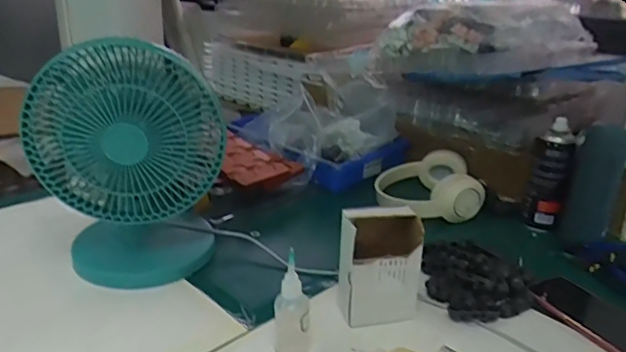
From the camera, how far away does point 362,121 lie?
1064 mm

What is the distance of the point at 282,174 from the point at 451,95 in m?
0.387

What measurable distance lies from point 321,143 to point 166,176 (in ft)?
1.373

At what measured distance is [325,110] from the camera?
3.681 ft

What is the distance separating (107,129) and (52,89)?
0.242 feet

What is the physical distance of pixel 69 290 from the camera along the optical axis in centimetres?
66.8

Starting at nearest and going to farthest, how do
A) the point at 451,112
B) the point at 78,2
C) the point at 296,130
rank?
the point at 451,112
the point at 296,130
the point at 78,2

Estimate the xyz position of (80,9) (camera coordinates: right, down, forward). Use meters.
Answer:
(-0.801, -0.574, 1.791)

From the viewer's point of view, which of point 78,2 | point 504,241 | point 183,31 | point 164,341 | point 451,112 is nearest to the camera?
point 164,341

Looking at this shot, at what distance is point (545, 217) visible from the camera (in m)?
0.876

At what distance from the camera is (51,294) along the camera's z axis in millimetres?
656

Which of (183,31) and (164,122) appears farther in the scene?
(183,31)

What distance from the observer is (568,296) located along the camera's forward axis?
734mm

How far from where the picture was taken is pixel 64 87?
0.597 meters

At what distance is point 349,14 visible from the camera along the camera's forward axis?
4.508 ft

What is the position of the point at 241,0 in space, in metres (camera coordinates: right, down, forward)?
(-0.215, -0.525, 1.556)

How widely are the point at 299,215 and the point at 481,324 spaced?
374mm

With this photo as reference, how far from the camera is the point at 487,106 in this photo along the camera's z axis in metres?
1.037

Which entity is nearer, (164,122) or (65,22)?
(164,122)

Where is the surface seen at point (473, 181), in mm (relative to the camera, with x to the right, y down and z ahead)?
(273, 9, 883)

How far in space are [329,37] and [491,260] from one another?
78.9 cm

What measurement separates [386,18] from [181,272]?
0.948 meters

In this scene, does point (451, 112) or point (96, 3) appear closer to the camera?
point (451, 112)
